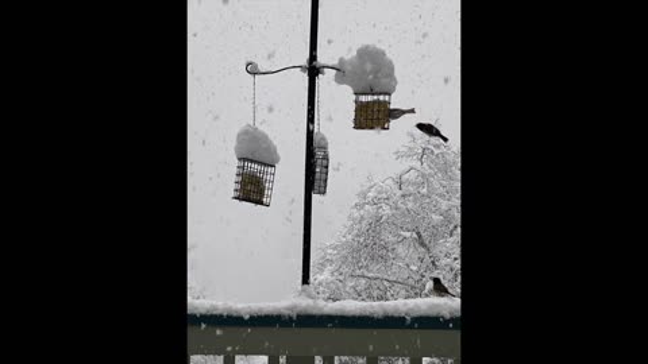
How long is the snow-capped bird feeder located at x=254, y=166 at its longest point, in m? Leave out the unit.
0.25
Looking at the picture, what's the actual width of the snow-capped bird feeder located at x=254, y=166, in m? Leave out the unit.
0.12
Grasp planning: width of the feeder mesh cage located at x=254, y=182, in m? Leave out the unit.
0.13
So how far away from us is the snow-capped bird feeder located at x=254, y=166 in this picture, in m? Leave out the unit.
3.59
